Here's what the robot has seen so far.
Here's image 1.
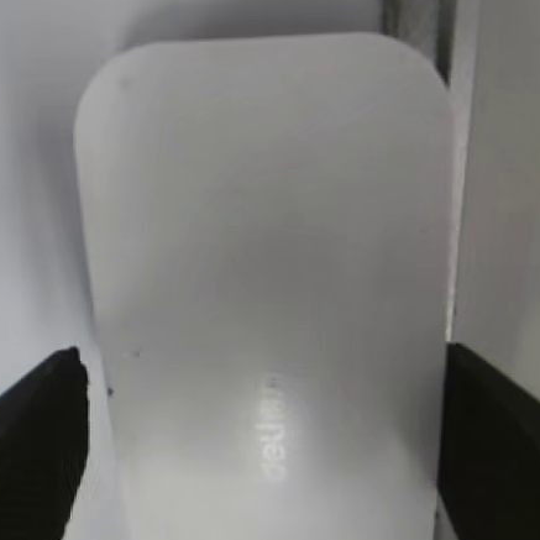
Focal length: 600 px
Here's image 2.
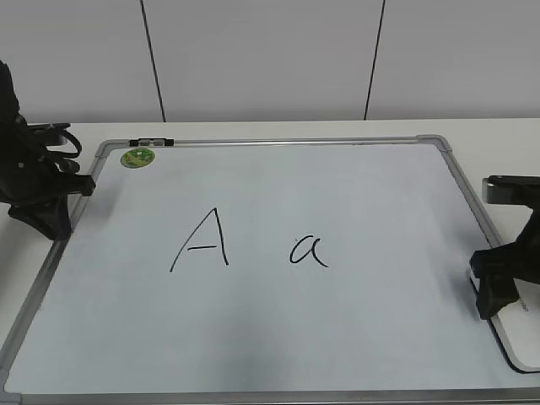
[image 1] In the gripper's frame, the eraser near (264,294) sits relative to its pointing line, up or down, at 26 mm up.
